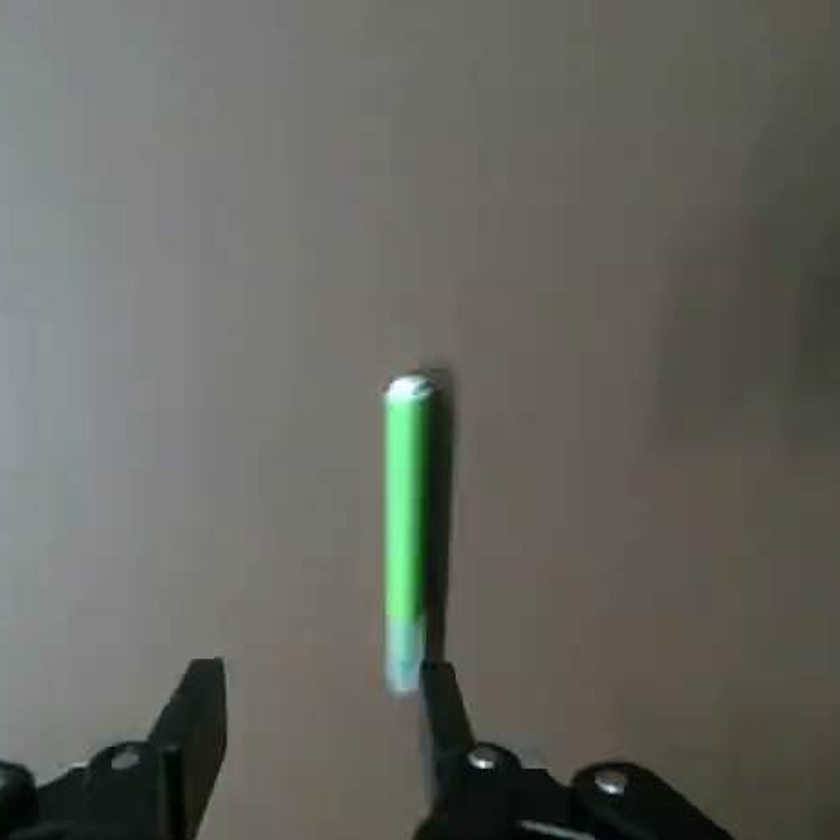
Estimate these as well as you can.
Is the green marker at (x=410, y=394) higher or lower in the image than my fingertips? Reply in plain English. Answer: The green marker at (x=410, y=394) is higher in the image.
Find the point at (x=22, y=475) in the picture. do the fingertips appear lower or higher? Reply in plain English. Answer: In the picture, the fingertips appear lower than the point at (x=22, y=475).
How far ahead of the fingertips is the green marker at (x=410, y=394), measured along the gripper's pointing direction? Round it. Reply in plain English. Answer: 0.10m forward.
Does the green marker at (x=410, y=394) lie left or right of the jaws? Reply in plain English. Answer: Easy: right.
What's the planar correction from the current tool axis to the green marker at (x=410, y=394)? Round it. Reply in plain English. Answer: Move the gripper 0.03m right and 0.06m up.
